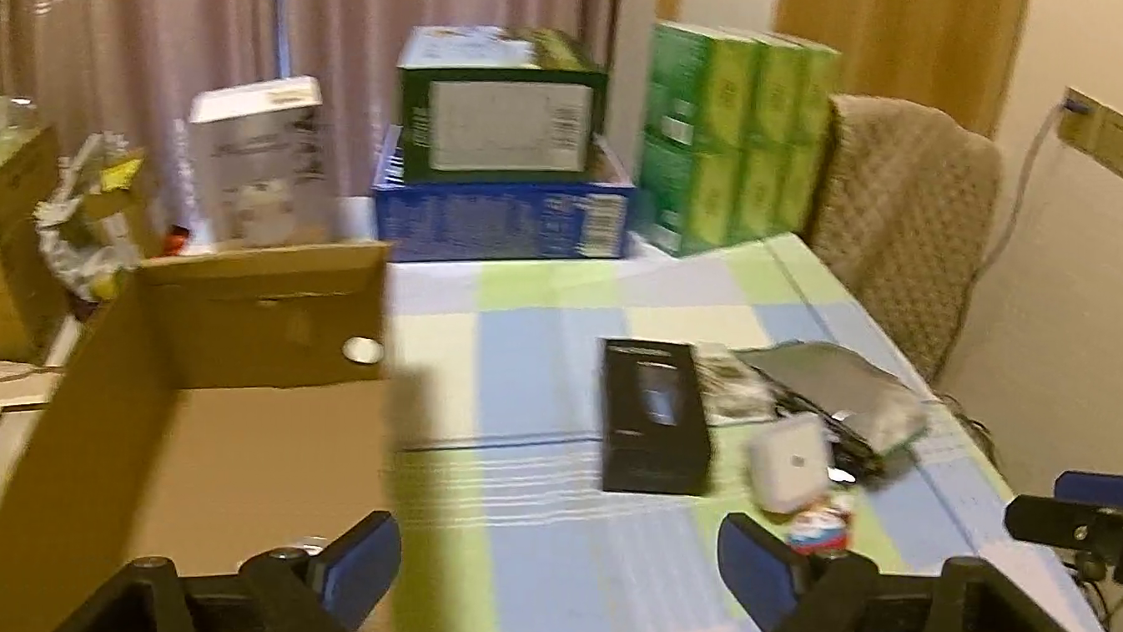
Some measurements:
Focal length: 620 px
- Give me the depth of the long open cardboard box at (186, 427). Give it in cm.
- Close to 43.9 cm.
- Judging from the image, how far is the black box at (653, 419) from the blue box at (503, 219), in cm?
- Somewhere around 31.0 cm.
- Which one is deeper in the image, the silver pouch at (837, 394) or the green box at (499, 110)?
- I'd go with the green box.
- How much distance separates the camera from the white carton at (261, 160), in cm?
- Its depth is about 56.1 cm.
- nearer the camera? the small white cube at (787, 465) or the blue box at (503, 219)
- It's the small white cube.
